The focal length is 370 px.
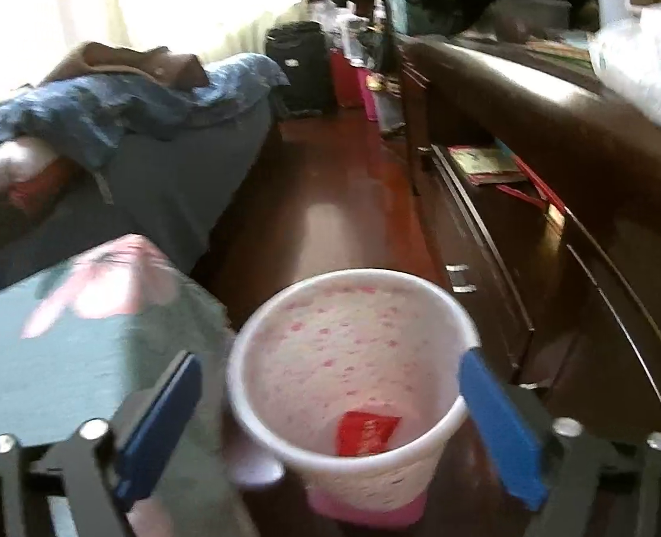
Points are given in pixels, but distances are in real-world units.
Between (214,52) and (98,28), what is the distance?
1.240 m

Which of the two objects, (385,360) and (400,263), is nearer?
(385,360)

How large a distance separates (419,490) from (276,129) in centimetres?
201.8

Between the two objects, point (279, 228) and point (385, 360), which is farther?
point (279, 228)

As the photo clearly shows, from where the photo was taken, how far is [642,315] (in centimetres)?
15.5

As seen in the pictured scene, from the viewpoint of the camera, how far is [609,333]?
195mm

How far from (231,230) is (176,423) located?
141.8cm

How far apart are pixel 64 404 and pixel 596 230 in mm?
391

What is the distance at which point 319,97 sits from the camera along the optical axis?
2.484 metres

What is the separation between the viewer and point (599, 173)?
185 mm

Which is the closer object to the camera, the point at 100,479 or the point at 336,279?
the point at 100,479

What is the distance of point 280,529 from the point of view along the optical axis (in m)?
0.525

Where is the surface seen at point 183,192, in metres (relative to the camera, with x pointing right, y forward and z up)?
(-0.403, 0.929, 0.205)

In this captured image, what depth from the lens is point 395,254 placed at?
1155mm

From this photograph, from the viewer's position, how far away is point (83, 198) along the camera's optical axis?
1.799 feet

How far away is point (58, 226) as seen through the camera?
51.6cm

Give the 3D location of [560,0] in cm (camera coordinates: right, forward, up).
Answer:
(36.5, 37.0, 41.9)

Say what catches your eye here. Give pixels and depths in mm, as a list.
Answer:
- red wrapper [366,432]: 458 mm
- teal flowered bedspread [93,365]: 224 mm
- dark tabletop [538,97]: 242 mm
- dark wooden floor [337,215]: 1407 mm
